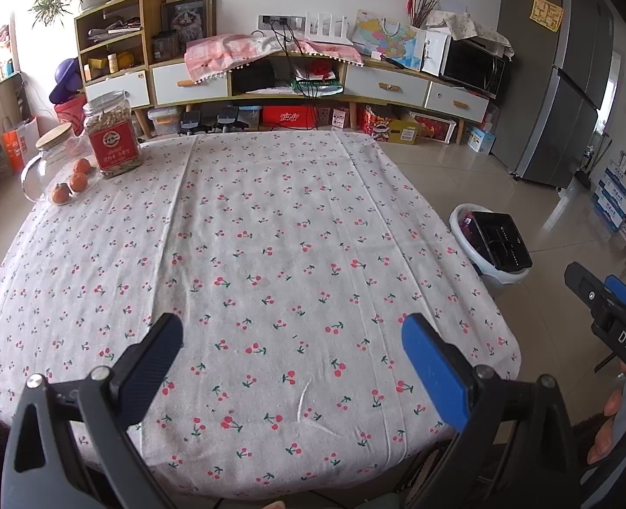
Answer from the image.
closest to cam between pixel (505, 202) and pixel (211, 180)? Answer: pixel (211, 180)
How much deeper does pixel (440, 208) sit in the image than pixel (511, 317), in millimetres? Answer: 310 mm
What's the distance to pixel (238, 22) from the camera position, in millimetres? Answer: 963 mm
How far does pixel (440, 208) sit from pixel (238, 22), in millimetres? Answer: 1353 mm
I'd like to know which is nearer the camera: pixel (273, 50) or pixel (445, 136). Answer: pixel (273, 50)
